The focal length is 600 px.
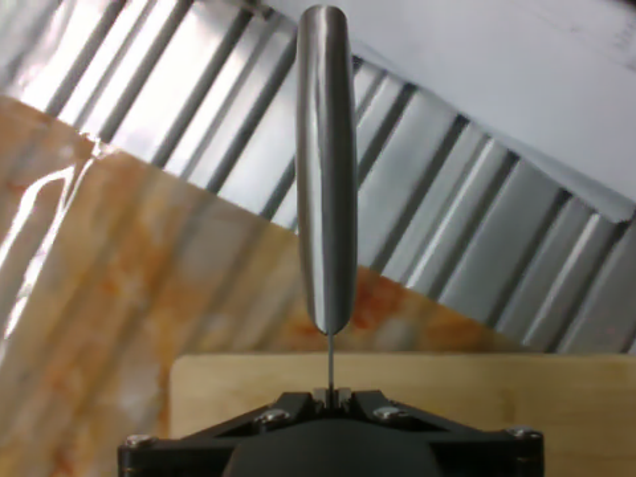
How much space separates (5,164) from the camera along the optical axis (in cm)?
40.8

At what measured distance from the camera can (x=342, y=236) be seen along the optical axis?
0.16 metres

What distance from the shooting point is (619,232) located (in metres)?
0.37

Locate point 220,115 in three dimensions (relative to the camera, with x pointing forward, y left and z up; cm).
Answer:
(39.9, 6.4, 8.1)

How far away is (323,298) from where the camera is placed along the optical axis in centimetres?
16.0

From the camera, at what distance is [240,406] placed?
0.37 m

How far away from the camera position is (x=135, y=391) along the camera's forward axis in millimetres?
393

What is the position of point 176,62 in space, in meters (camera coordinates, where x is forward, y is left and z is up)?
(0.404, 0.094, 0.117)

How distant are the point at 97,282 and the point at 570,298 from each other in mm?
304

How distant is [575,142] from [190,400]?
0.29 meters

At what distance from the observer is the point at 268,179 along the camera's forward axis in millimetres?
394

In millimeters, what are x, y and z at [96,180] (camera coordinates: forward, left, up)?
(402, 146, 38)

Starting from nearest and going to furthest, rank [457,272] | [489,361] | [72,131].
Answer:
[489,361]
[457,272]
[72,131]

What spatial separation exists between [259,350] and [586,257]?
21.6 centimetres

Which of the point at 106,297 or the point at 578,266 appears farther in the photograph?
the point at 106,297

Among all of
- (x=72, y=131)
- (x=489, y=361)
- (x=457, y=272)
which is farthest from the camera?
(x=72, y=131)

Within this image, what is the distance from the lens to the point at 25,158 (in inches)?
16.02

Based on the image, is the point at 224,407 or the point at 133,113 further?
the point at 133,113

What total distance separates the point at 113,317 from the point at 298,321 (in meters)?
0.12

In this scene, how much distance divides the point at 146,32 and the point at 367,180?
0.18 meters

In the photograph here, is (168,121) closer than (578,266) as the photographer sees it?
No

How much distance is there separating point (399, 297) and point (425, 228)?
4.8cm

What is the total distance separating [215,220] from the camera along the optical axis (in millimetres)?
394
